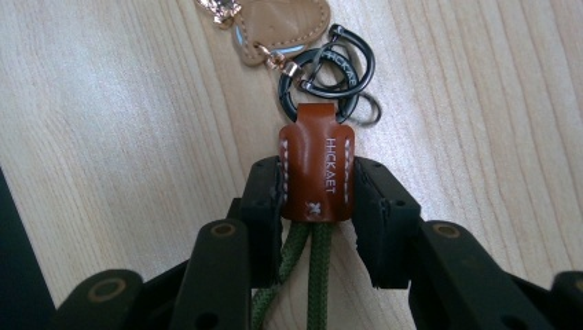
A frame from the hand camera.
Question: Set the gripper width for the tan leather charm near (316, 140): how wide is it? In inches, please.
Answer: 0.8 inches.

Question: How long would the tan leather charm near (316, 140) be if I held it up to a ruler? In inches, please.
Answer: 1.3 inches.

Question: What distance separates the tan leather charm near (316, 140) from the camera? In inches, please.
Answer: 3.4 inches.

